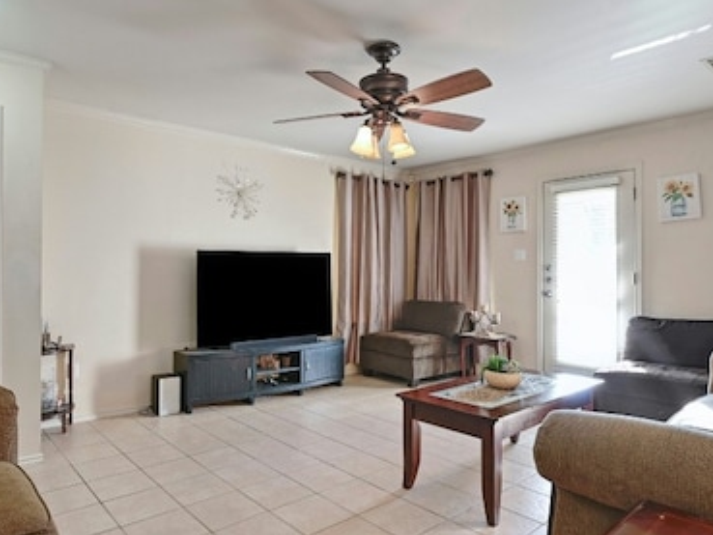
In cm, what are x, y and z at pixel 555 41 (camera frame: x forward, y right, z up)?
(285, 106, 122)

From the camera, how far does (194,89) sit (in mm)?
3413

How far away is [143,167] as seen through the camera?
13.4 feet

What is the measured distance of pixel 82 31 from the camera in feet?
8.40

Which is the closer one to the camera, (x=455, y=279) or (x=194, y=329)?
(x=194, y=329)

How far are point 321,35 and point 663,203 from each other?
3.34 meters

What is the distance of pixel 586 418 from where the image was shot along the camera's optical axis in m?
1.58

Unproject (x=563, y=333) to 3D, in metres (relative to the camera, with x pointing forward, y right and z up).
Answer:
(5.02, 1.94, -0.62)

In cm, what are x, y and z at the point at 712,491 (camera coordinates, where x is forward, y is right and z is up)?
(128, 83, -53)

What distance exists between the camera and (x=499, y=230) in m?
5.50

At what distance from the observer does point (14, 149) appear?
9.33 ft

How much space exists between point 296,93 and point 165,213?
1585mm

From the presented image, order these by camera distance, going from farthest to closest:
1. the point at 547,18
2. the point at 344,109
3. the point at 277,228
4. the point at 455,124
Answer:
the point at 277,228, the point at 344,109, the point at 455,124, the point at 547,18

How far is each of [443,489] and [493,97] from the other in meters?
2.64

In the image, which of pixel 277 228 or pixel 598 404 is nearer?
pixel 598 404

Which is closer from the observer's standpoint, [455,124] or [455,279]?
[455,124]

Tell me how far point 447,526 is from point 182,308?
290cm

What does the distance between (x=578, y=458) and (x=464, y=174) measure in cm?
450

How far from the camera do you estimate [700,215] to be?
14.1 ft

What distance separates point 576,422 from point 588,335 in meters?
3.62

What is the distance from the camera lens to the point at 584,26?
2677 millimetres

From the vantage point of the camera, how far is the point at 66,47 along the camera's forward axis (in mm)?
2727

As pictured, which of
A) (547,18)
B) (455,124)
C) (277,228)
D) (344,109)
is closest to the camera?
(547,18)
